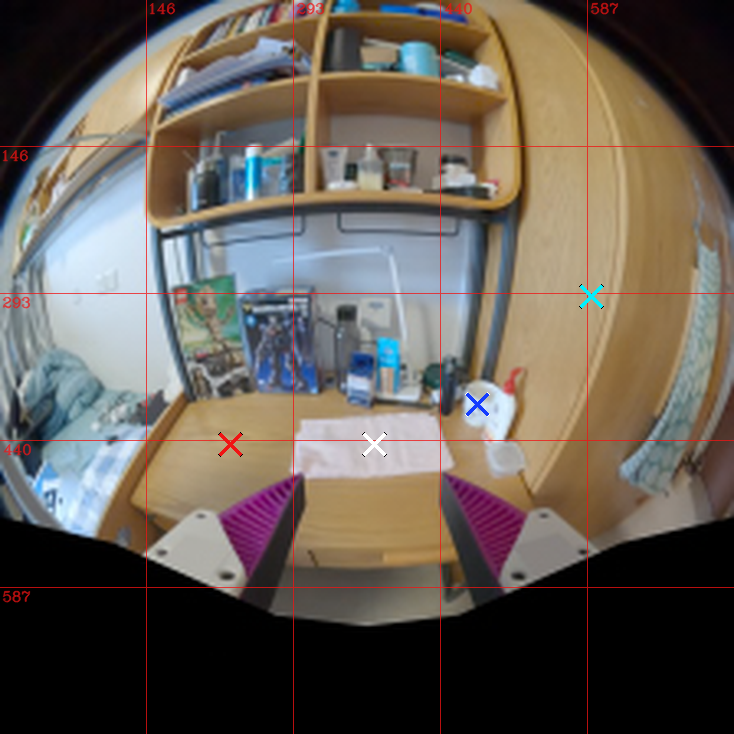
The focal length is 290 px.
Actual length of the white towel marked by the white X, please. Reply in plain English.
Around 357 millimetres, longest side.

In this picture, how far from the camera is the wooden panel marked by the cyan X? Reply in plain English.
Approximately 331 millimetres.

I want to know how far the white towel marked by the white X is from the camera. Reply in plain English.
That's 656 millimetres.

